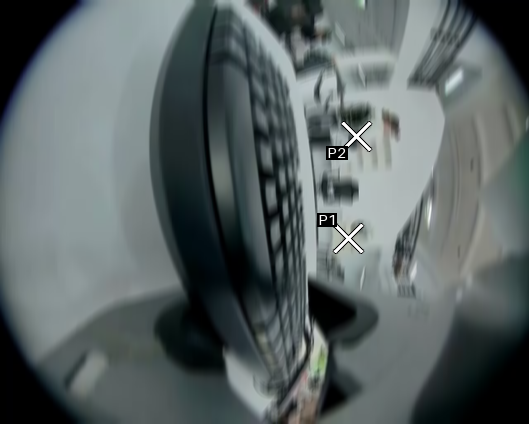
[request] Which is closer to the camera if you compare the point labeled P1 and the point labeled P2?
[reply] point labeled P2
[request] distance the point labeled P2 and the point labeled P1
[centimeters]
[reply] 238
